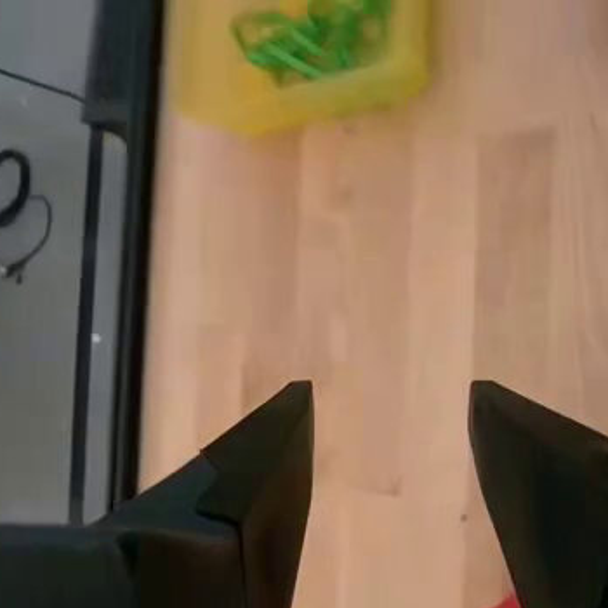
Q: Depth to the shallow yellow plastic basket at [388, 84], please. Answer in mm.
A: 379
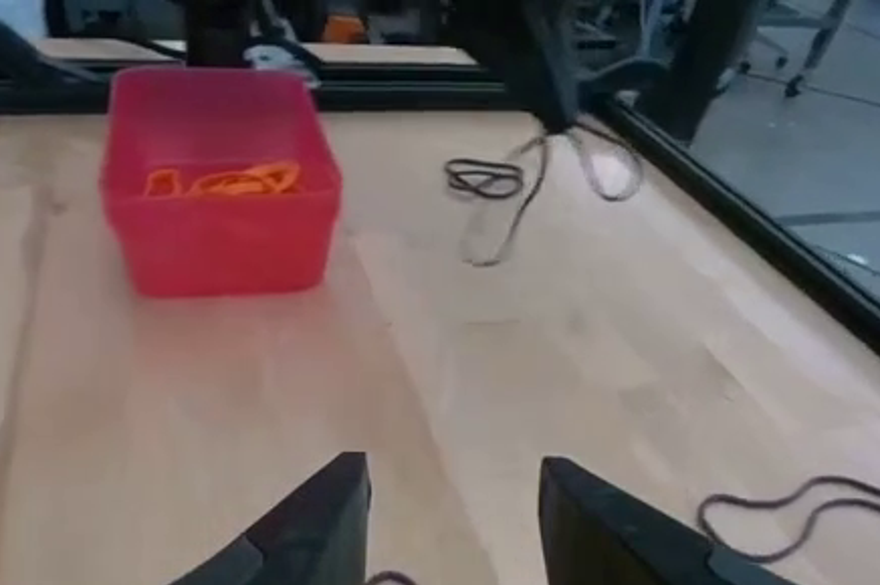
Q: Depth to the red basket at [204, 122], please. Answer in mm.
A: 468
